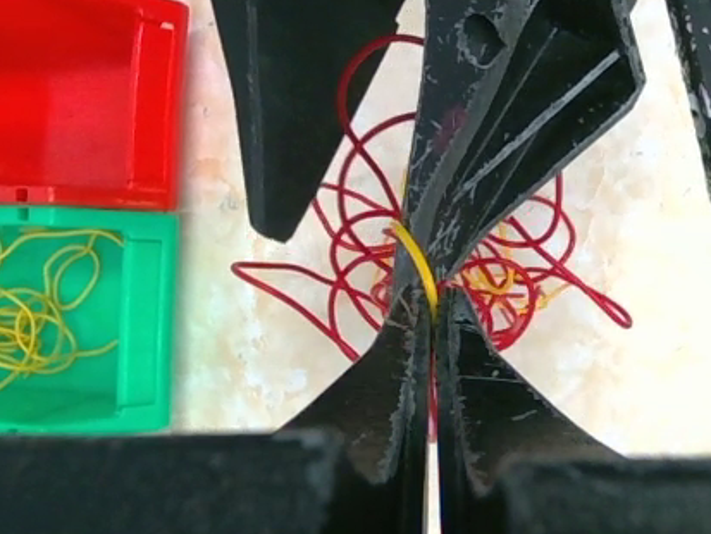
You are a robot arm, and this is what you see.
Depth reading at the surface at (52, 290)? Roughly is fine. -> 48 centimeters.
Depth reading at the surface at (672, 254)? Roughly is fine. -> 38 centimeters.
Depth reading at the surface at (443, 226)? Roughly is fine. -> 16 centimeters.
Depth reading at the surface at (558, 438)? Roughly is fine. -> 8 centimeters.
